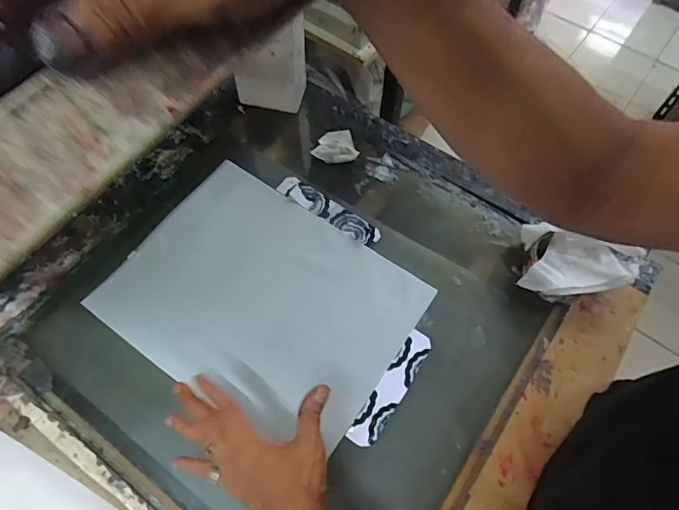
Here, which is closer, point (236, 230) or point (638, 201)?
point (638, 201)

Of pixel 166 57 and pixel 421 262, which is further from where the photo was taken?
pixel 421 262

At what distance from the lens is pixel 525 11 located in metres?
1.652

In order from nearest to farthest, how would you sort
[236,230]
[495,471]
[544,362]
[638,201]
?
[638,201], [495,471], [544,362], [236,230]

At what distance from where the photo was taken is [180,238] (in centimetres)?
59.7

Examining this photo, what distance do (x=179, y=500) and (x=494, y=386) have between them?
0.370 meters

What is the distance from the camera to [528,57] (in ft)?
0.806

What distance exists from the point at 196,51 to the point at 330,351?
0.414 meters

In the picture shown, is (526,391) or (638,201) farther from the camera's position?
(526,391)

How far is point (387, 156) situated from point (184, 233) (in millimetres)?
303

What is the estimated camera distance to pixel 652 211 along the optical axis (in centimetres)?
27.0

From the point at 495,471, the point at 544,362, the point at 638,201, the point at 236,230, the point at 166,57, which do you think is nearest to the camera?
the point at 166,57

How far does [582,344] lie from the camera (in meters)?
0.552

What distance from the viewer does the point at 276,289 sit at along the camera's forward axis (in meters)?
0.584

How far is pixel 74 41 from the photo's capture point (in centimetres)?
15.4

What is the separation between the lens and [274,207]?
628 mm

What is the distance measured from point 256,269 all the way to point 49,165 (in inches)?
17.14

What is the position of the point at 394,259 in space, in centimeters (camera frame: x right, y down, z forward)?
(7.3, 0.6, 61.8)

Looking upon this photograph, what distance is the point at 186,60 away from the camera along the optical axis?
0.188 m

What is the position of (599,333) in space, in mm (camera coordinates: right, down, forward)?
(314, 95, 557)

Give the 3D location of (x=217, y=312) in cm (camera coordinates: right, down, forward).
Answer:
(-14.9, 7.0, 56.4)

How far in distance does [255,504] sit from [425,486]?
21.3 cm

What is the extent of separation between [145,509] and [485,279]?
47.5 centimetres
